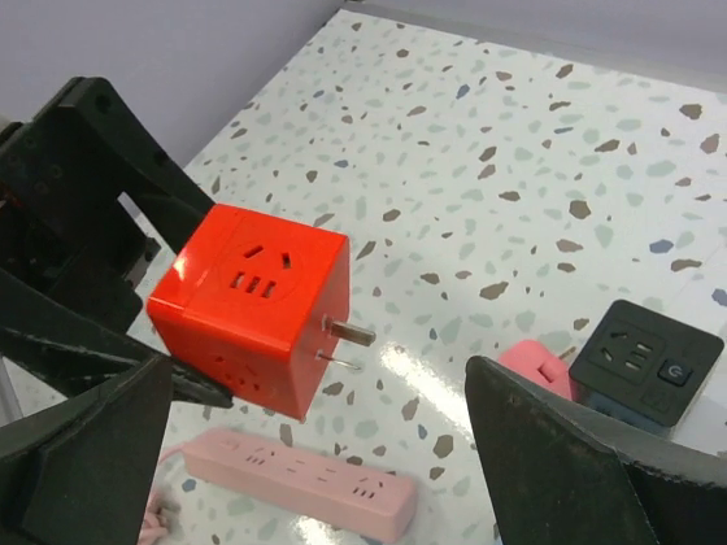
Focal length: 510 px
> Need depth of the pink plug near (529,358) from the camera. (Unit: centimeters)
About 38.0 centimetres
> How far must the arm move sideways so the gripper is aligned with the pink plug near (529,358) in centimeters?
Right by 15.6 centimetres
> How far are the gripper fingertips from the black cube socket in centimeters?
About 22.3 centimetres
